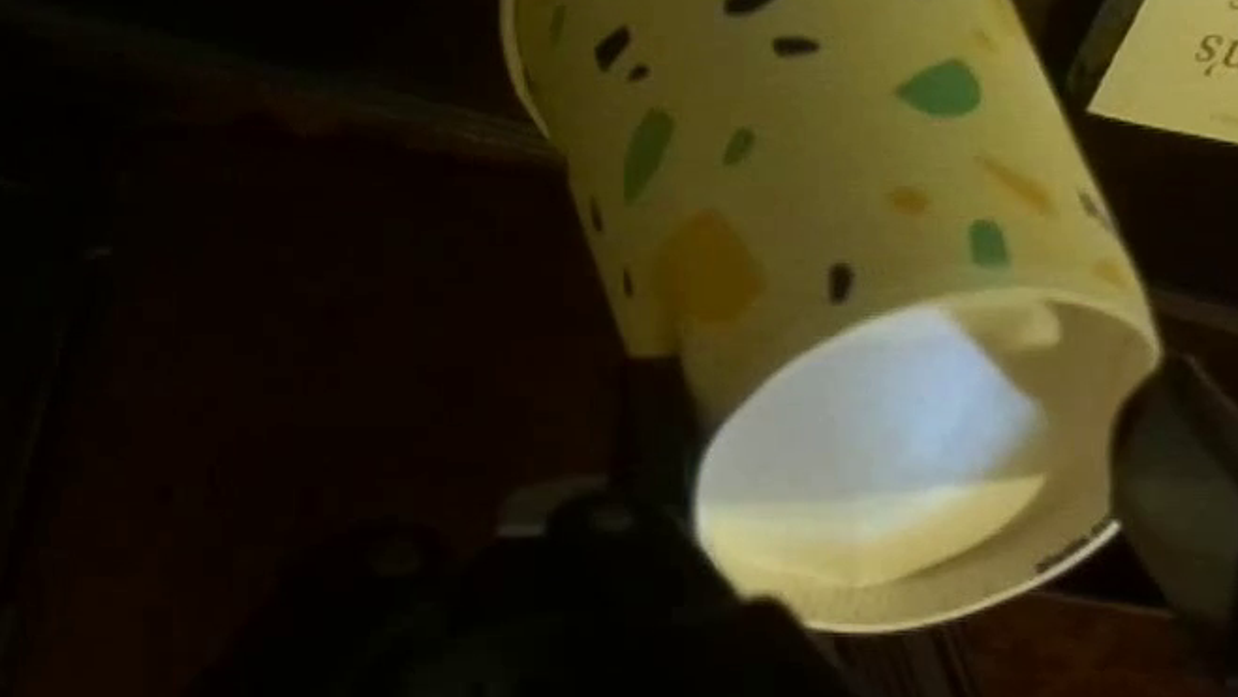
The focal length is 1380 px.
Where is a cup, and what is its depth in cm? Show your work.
Location: (782, 89)
Endpoints: (602, 276), (1051, 93)
Size in the image = sqrt((1051 - 602)^2 + (276 - 93)^2) = 485 px
Physical size: about 6.1 cm
Depth = focal length * physical size / size in the image = 1380 * 6.1 / 485 = 17.4 cm
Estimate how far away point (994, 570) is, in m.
0.18
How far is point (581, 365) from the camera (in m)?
0.34
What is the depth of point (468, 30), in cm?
36.9
